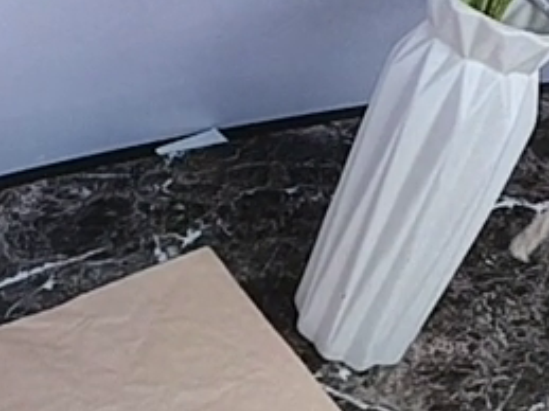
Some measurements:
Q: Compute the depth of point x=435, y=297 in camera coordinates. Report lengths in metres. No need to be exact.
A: ~0.41 metres
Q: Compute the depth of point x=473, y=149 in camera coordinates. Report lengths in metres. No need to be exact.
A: ~0.32 metres
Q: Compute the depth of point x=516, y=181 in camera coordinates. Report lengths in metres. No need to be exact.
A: ~0.64 metres
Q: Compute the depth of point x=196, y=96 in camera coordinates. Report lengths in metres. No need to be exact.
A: ~0.58 metres
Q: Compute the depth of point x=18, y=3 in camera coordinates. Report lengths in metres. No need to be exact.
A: ~0.44 metres
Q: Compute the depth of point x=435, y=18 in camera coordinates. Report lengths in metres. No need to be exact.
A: ~0.31 metres
